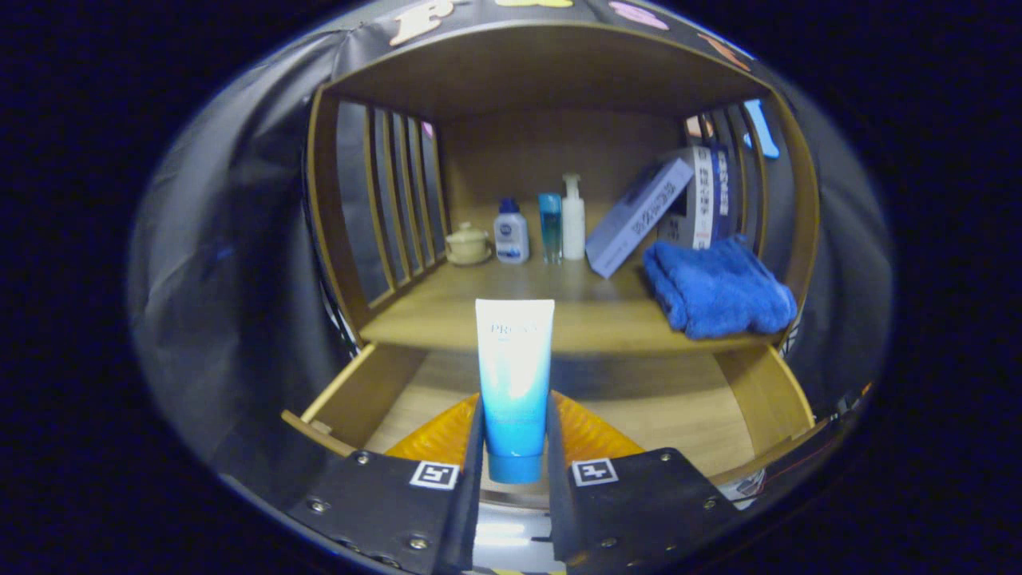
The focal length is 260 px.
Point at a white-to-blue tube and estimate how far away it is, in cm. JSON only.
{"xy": [513, 383], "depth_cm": 11.8}
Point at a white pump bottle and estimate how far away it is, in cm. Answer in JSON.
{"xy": [572, 216], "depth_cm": 42.9}
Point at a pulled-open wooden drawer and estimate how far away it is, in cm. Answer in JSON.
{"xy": [363, 396], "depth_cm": 25.1}
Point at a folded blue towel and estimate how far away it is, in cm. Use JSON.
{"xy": [715, 291], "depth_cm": 20.6}
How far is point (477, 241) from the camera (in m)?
0.474
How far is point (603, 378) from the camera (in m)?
0.355
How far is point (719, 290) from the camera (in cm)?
20.5
